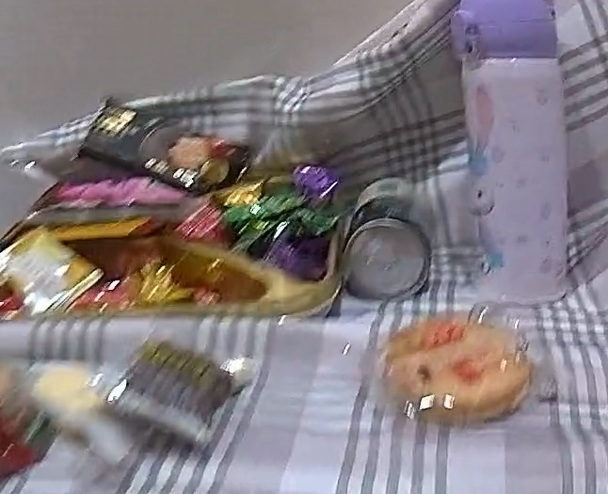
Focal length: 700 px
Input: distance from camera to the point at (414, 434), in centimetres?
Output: About 31.3 centimetres from the camera.
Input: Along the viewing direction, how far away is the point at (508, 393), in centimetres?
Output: The depth is 32.1 centimetres.
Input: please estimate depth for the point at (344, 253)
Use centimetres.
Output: Depth: 44.4 centimetres.
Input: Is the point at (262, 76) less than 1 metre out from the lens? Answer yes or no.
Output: Yes.
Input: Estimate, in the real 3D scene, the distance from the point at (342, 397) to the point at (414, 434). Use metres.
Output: About 0.048 metres, straight-line.
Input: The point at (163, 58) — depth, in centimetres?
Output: Roughly 56.7 centimetres from the viewpoint.
